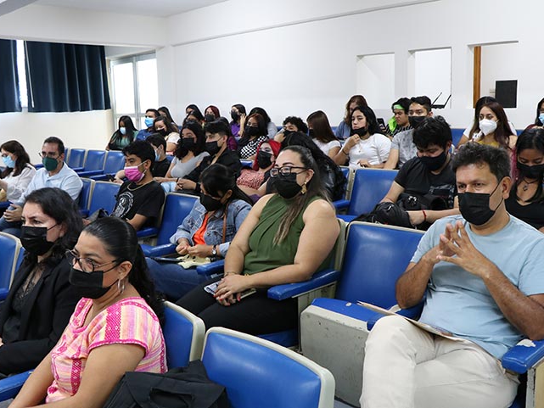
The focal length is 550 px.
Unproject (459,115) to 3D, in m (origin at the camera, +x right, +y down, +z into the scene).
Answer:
(2.15, -1.01, 6.25)

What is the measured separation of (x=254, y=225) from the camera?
8.51ft

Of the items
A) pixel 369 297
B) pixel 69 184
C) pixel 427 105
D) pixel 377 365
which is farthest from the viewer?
pixel 427 105

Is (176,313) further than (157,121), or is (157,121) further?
(157,121)

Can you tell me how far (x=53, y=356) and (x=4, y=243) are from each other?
1295 millimetres

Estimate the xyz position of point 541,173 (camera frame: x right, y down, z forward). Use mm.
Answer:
(1237, -140, 2492)

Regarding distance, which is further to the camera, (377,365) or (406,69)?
(406,69)

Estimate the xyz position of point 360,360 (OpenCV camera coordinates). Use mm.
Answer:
(323, 574, 1997)

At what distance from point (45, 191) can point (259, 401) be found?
1359mm

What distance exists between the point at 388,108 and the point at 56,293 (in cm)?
592

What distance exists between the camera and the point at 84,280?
5.11 ft

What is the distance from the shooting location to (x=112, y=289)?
160 cm

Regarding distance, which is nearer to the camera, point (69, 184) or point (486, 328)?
point (486, 328)

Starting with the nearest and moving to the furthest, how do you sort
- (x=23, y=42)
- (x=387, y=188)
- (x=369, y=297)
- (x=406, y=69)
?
1. (x=369, y=297)
2. (x=387, y=188)
3. (x=406, y=69)
4. (x=23, y=42)

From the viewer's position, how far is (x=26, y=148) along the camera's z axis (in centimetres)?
1008

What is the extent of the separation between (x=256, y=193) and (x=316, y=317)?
200 centimetres

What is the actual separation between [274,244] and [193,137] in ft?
7.96

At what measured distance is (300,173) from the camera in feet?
8.24

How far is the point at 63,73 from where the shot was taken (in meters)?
10.2

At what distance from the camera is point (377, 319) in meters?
1.80

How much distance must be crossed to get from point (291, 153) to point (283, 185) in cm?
17

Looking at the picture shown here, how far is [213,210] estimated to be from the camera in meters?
2.94

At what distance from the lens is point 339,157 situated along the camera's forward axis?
4.56m
